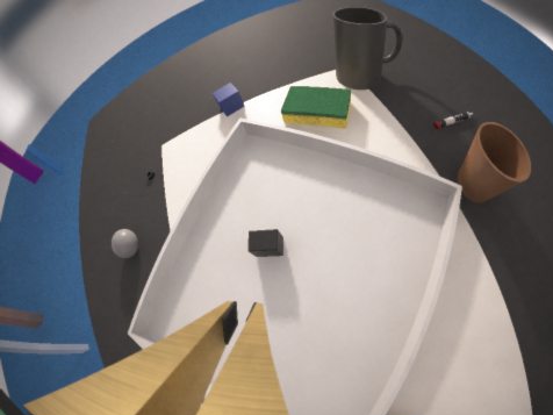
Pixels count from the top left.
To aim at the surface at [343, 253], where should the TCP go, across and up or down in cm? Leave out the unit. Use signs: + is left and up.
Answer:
-7.4, 0.9
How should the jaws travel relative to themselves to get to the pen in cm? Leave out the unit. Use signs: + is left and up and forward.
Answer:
-24.8, 18.3, 16.1
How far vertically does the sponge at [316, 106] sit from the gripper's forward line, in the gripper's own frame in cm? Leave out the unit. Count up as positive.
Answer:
18.6
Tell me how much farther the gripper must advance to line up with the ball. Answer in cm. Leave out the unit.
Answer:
13.2
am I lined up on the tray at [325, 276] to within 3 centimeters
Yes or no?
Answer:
no
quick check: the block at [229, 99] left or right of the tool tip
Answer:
left
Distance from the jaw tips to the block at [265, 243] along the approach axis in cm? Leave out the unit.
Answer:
10.5
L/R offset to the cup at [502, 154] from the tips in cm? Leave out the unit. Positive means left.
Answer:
-26.9
